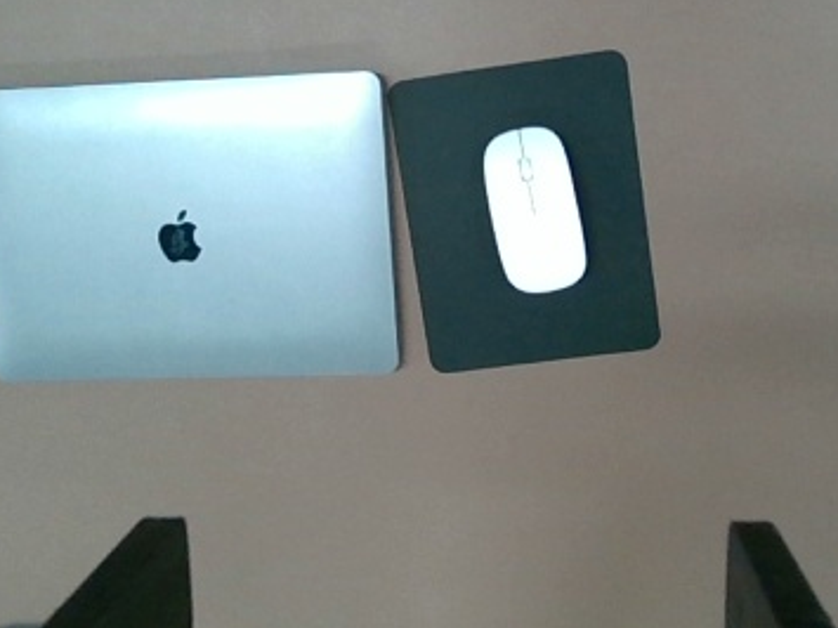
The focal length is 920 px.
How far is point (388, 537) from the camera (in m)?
0.675
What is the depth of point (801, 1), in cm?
60.8
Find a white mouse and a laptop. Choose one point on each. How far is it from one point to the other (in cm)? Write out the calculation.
White mouse: pixel (525, 166), depth ≈ 61.5 cm
Laptop: pixel (173, 230), depth ≈ 64.4 cm
Difference across the image ≈ 25.1 cm
Depth difference = 64.4 - 61.5 = 2.9 cm
Total distance = √(difference across the image² + depth difference²) = √(25.1² + 2.9²) = 25.3 cm
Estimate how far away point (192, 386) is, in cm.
66.8
